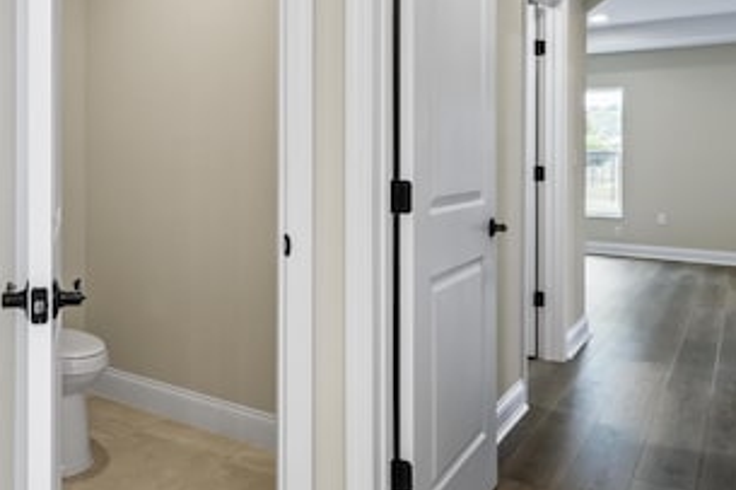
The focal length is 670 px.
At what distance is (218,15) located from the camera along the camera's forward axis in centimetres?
278

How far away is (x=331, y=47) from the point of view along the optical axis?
174 cm

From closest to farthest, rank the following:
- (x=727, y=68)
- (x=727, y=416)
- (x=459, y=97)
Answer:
(x=459, y=97)
(x=727, y=416)
(x=727, y=68)

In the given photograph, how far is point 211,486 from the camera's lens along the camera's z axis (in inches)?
100

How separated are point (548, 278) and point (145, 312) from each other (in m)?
2.45

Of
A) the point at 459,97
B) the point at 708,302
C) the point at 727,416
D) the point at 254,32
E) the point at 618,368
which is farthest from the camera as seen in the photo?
the point at 708,302

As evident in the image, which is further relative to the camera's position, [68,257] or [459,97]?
[68,257]

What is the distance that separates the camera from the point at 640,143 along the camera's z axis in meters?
9.09

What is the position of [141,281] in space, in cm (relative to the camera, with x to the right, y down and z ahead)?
(-110, 18, 311)

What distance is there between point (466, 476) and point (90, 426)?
1.63 metres

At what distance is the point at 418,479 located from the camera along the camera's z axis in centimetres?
200

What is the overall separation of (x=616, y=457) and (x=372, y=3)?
2306 millimetres

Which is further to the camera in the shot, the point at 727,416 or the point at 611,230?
the point at 611,230

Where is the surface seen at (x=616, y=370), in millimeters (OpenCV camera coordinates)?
(1357, 688, 4450)

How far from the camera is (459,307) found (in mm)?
2274

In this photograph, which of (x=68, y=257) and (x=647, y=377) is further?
(x=647, y=377)

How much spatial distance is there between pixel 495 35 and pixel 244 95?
1042 mm

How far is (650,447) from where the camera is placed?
131 inches

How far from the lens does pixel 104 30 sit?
3040 millimetres

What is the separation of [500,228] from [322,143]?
993mm

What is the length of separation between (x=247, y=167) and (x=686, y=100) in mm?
7345

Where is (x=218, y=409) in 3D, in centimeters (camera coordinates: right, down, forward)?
(-68, 72, 299)

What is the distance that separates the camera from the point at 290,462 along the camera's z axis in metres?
1.87
